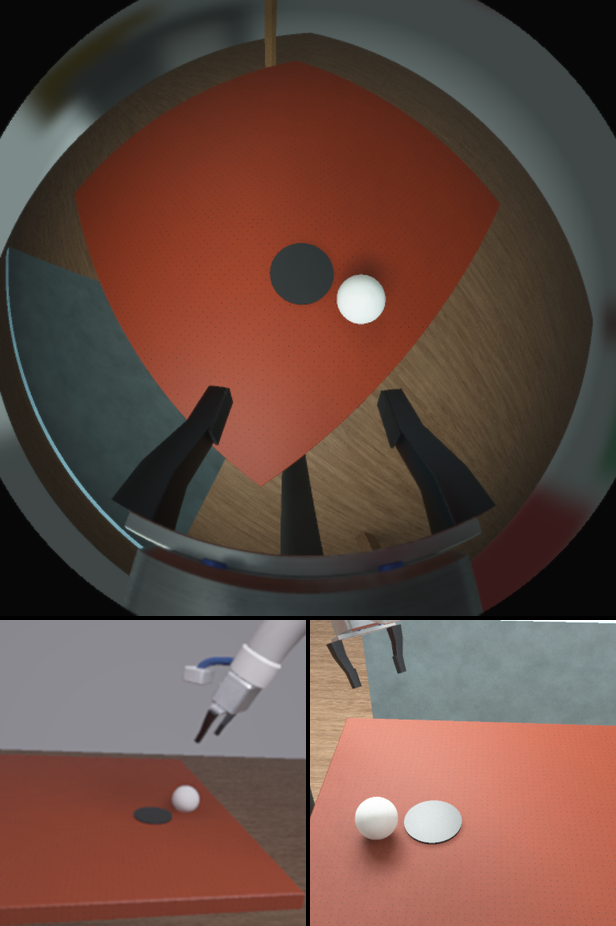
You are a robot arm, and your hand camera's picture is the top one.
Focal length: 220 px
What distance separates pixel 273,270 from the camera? Pixel 273,270 is at a depth of 29.1 cm.
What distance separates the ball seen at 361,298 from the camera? The ball seen at 361,298 is at a depth of 23.9 cm.
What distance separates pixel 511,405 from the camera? Pixel 511,405 is at a depth of 124.2 cm.
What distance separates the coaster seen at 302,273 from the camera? The coaster seen at 302,273 is at a depth of 29.4 cm.
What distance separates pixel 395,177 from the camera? Pixel 395,177 is at a depth of 33.9 cm.
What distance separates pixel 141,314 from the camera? Pixel 141,314 is at a depth of 26.9 cm.
